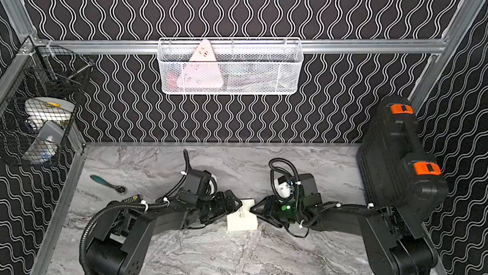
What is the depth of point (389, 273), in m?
0.536
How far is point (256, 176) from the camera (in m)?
1.137
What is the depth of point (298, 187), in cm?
83.5
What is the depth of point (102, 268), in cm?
54.0
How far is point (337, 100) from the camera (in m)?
1.124
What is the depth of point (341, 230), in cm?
68.3
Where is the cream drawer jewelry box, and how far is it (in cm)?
(244, 219), 99.4 cm
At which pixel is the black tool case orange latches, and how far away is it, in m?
(400, 178), 0.839 m
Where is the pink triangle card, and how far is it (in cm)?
(204, 71), 87.8 cm
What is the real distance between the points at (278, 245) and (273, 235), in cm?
3.5
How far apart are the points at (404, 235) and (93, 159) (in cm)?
100.7
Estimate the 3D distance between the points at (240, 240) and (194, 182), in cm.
27.5
